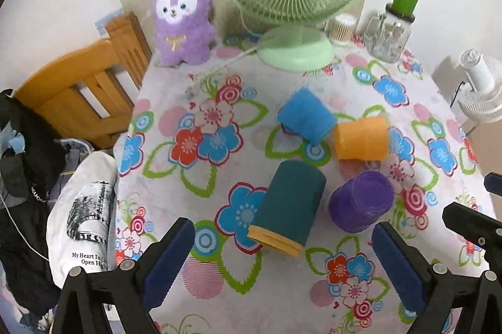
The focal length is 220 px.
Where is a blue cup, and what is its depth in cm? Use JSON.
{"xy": [306, 116], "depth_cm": 29.6}
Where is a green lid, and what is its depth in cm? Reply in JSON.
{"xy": [404, 2], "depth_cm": 31.5}
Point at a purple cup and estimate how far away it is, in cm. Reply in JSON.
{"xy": [360, 205], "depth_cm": 21.5}
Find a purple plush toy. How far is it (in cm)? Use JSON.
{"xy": [182, 16], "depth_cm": 32.0}
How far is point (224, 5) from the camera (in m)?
0.40
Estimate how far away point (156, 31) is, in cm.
34.7
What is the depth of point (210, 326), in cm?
20.8
